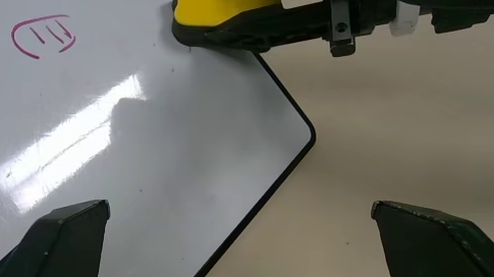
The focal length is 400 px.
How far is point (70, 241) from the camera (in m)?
0.077
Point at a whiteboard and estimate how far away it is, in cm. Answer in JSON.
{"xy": [45, 92], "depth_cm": 19.6}
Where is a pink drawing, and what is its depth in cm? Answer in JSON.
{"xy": [39, 25], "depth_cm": 20.7}
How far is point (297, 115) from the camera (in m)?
0.289
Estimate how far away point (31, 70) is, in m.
0.196
